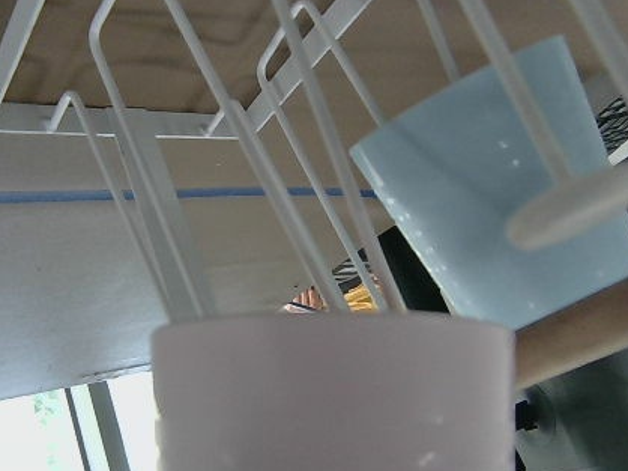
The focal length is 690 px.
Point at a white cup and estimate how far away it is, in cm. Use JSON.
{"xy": [338, 446], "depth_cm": 9.0}
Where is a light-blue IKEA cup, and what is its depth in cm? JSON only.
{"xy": [454, 166], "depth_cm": 20.3}
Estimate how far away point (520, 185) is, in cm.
20.0
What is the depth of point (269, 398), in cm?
9.1
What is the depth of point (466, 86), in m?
0.197
